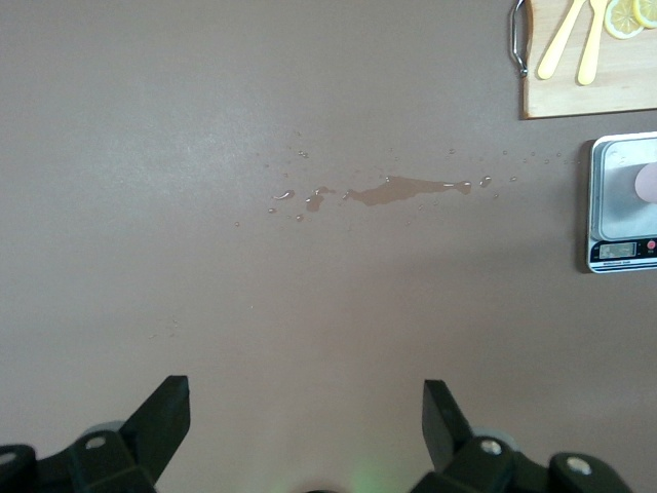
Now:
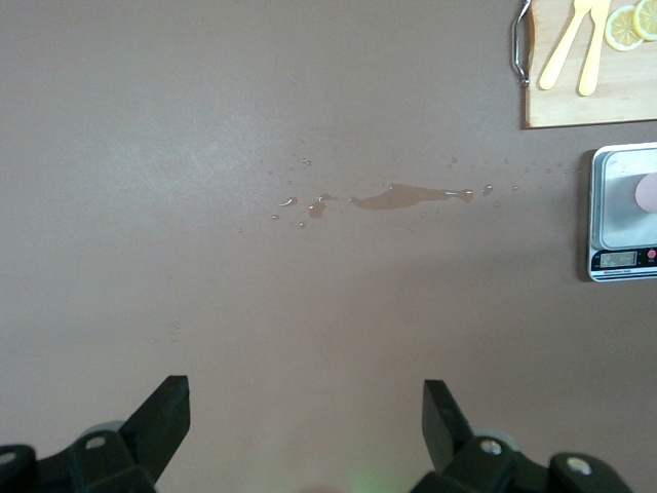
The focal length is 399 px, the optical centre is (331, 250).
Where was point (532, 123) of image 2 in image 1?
[530, 113]
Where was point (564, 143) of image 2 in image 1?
[563, 133]
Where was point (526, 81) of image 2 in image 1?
[524, 71]
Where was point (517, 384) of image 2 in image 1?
[516, 376]
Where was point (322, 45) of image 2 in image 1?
[318, 36]
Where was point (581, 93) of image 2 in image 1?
[580, 83]
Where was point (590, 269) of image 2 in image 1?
[589, 260]
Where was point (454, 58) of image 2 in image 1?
[451, 47]
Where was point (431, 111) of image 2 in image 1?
[428, 102]
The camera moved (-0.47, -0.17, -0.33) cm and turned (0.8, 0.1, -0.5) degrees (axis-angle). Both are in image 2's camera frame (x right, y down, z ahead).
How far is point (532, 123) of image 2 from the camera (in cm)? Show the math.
Same point in image 1: (530, 113)
Lens distortion: small
Without the rotation = (530, 113) rotated by (-0.8, -0.1, 0.5) degrees = (529, 121)
Parallax in x = 529 - 532 = -3 px, too small to triangulate
Depth ≈ 57.1 cm
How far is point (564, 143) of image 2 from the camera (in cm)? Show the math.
Same point in image 1: (563, 133)
Lens distortion: small
Without the rotation = (563, 133) rotated by (-0.8, -0.1, 0.5) degrees = (562, 141)
Parallax in x = 562 - 564 = -2 px, too small to triangulate
Depth ≈ 59.1 cm
